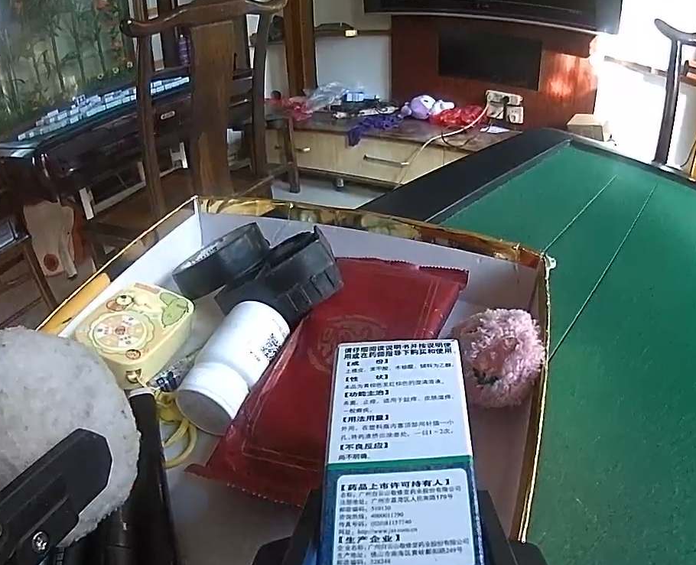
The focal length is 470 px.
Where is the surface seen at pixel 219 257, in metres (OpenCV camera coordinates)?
(-0.068, -0.015, 0.245)

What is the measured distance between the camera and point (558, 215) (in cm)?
38.9

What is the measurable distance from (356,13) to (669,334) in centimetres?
260.6

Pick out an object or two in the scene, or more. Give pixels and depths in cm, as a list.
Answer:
- pink pompom (499,356): 17.7 cm
- white bottle (236,368): 19.0 cm
- green mahjong table (672,320): 25.8 cm
- yellow case (136,324): 21.9 cm
- red packet (300,388): 18.8 cm

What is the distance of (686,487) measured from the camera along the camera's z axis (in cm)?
15.6

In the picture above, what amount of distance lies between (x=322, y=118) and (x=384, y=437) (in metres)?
2.491

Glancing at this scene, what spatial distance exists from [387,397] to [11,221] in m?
1.904

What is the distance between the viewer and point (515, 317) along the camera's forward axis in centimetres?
19.2

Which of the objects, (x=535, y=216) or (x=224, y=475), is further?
(x=535, y=216)

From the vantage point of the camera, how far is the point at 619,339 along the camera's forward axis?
0.803ft

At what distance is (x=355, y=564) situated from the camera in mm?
81

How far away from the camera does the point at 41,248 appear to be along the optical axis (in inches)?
76.74

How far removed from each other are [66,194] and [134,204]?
256 millimetres

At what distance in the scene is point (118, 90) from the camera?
156.7 cm

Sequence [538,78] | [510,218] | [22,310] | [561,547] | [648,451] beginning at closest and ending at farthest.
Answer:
[561,547] → [648,451] → [510,218] → [22,310] → [538,78]

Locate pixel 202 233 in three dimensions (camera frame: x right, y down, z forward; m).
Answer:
(-0.099, -0.036, 0.312)

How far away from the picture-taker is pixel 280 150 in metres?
2.483

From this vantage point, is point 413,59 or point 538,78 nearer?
point 538,78
